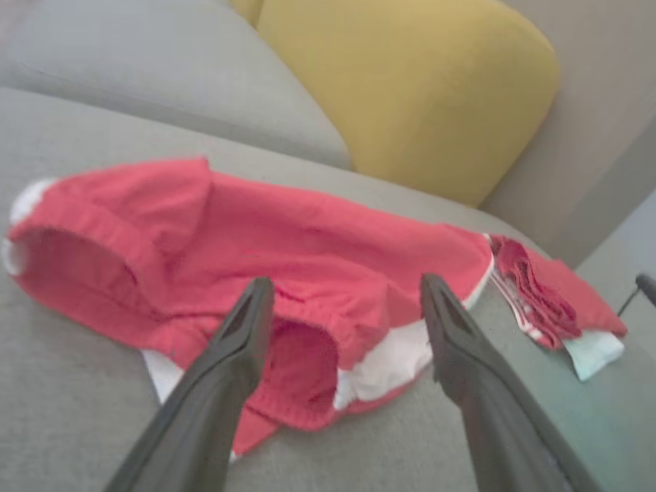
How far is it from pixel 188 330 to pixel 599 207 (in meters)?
0.86

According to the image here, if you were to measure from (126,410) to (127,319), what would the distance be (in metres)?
0.04

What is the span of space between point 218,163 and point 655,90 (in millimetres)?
741

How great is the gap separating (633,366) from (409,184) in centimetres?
45.7

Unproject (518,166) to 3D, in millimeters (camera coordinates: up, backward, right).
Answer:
(178, -812, 424)

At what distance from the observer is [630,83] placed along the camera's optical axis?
0.64m

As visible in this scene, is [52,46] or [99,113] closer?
[99,113]

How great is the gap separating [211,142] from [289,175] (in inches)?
3.39

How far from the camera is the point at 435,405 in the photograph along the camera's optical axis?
238 millimetres

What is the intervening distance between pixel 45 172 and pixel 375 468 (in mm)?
274

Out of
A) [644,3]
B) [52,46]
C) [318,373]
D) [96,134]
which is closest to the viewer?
[318,373]

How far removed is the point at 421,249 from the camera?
300 millimetres

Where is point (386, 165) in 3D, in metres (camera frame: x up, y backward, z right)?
(0.157, -0.724, 0.114)

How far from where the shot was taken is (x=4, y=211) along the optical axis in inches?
8.24

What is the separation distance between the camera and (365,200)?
430 millimetres

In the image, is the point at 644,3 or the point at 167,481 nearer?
the point at 167,481

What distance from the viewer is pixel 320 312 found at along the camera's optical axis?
176 millimetres

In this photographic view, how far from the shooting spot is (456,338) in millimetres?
79

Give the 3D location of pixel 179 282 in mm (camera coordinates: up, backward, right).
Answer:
(-19, -194, -76)

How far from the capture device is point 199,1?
1.15 metres

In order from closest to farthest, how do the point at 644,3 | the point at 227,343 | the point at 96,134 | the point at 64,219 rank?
the point at 227,343, the point at 64,219, the point at 96,134, the point at 644,3

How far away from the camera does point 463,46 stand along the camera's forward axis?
1.997 feet

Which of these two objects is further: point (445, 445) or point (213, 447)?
point (445, 445)
